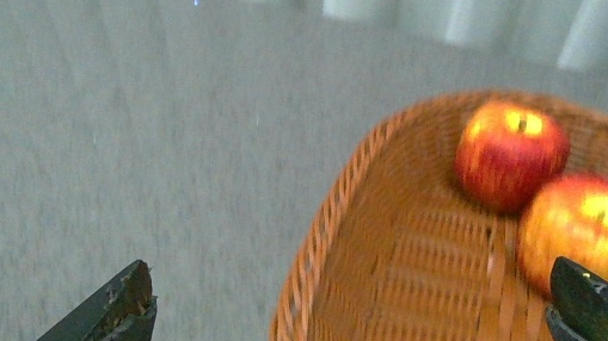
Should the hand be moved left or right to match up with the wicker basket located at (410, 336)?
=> Right, as far as I can tell.
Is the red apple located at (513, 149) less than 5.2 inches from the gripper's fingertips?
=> No
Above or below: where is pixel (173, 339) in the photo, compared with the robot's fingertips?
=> In the photo, pixel (173, 339) is below the robot's fingertips.
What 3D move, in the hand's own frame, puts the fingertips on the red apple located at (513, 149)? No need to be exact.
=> Measured from the fingertips in the gripper's frame, the red apple located at (513, 149) lies 5 inches to the right, 3 inches down and 7 inches forward.
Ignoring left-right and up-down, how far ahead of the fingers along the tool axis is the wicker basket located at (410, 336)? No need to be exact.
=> That'd be 4 inches.
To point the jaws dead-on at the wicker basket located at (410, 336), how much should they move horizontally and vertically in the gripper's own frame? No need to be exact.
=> Move the gripper 2 inches to the right and 6 inches down.
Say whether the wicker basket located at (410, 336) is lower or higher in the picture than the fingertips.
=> In the picture, the wicker basket located at (410, 336) appears lower than the fingertips.
